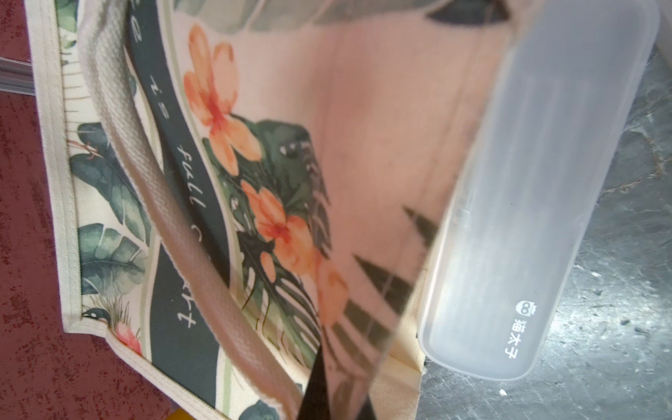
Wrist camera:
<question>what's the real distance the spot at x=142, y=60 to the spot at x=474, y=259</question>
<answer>around 8.1 in</answer>
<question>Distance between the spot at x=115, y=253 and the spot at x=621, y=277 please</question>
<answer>around 13.8 in</answer>
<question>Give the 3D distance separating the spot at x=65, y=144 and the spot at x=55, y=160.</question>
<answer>around 0.8 in</answer>
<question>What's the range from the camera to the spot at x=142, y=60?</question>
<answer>around 4.6 in</answer>
